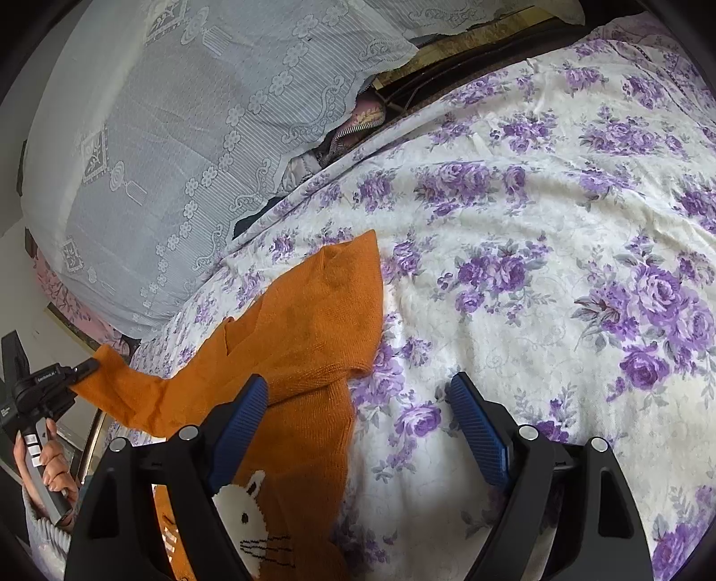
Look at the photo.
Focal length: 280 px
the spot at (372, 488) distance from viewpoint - 100 mm
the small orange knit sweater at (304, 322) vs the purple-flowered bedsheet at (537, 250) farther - the small orange knit sweater
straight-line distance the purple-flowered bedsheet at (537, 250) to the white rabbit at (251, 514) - 204 mm
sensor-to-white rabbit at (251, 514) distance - 107 mm
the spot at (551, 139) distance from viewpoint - 148 mm
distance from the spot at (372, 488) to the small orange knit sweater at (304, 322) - 126 mm
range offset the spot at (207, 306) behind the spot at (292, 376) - 301 mm
